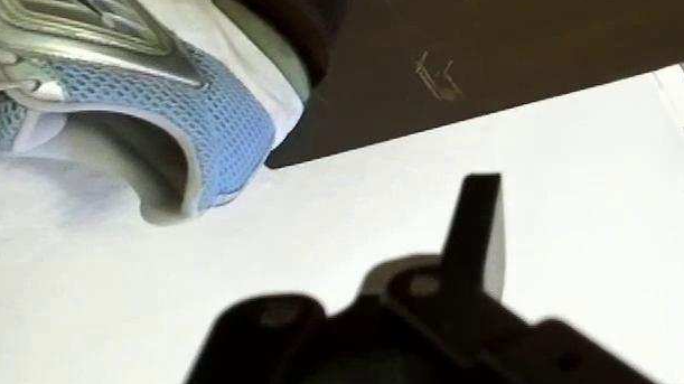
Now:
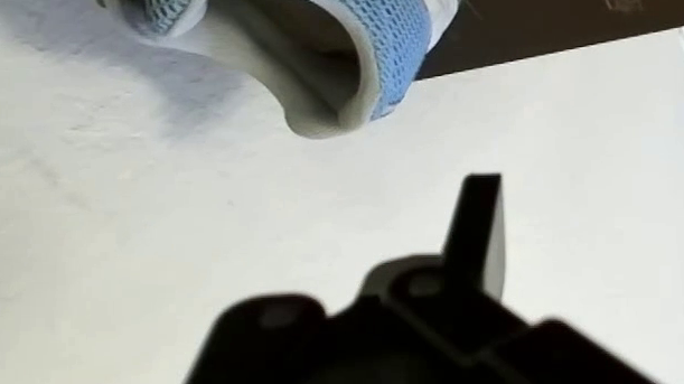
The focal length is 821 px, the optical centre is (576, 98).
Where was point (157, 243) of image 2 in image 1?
[54, 317]
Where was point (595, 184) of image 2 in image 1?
[547, 240]
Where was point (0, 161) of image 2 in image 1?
out of view
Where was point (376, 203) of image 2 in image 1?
[288, 271]
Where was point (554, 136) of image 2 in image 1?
hidden
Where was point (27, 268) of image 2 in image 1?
out of view
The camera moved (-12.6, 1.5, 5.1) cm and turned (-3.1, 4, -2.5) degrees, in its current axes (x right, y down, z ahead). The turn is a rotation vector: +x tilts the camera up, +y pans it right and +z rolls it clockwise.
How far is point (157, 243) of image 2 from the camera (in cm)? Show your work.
Match in image 1: (54, 317)
Lens distortion: small
With the camera's turn undone = (54, 317) rotated by (3.1, -4, 2.5) degrees = (-32, 255)
Disparity in x = -32 - 157 = -189 px
Pixels from centre = -32 - 576 = -608 px
Depth = (focal length * move right - pixels from centre * move ahead) / disparity = (821 * (-12.6) - (-608) * 5.1) / (-189) = (-10344.6 - (-3100.8)) / (-189) = -7243.8 / (-189) = 38.3 cm
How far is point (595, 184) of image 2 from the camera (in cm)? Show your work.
Match in image 1: (547, 240)
Lens distortion: small
With the camera's turn undone = (547, 240) rotated by (3.1, -4, 2.5) degrees = (485, 193)
Disparity in x = 485 - 595 = -110 px
Pixels from centre = 485 - 576 = -91 px
Depth = (focal length * move right - pixels from centre * move ahead) / disparity = (821 * (-12.6) - (-91) * 5.1) / (-110) = (-10344.6 - (-464.1)) / (-110) = -9880.5 / (-110) = 89.8 cm
